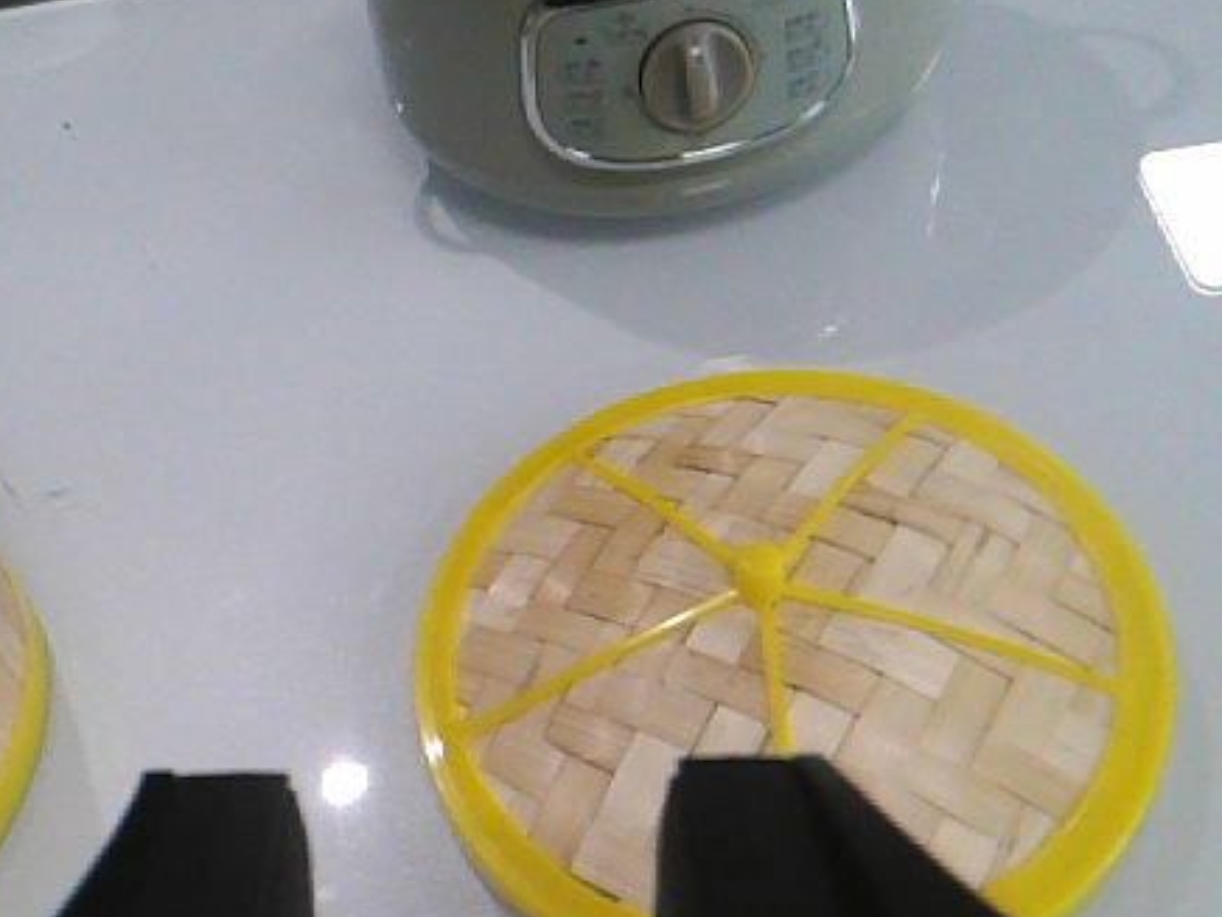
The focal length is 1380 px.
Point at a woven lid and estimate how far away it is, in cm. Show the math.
Location: (836, 565)
Edge pixels: (423, 719), (1160, 612)
Apparent size = √((1160 - 423)² + (719 - 612)²) = 745 px
Real size ≈ 21.6 cm
Depth = focal length · real size / apparent size = 1380 · 21.6 / 745 = 40.0 cm
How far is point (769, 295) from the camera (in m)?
0.541
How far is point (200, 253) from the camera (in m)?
0.629
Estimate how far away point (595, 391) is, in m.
0.525
